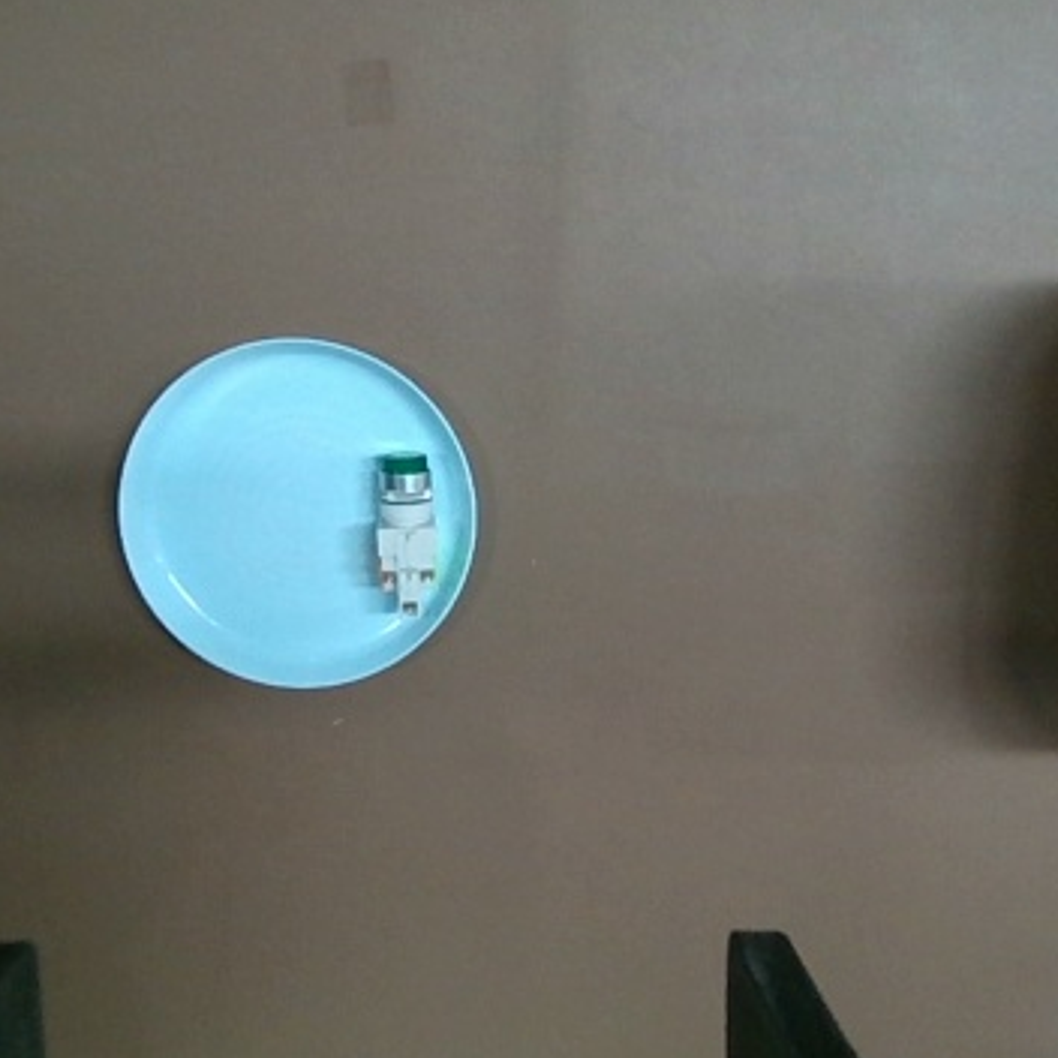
The span of the light blue plate @ 250,482 from edge to edge is 7.3 inches.
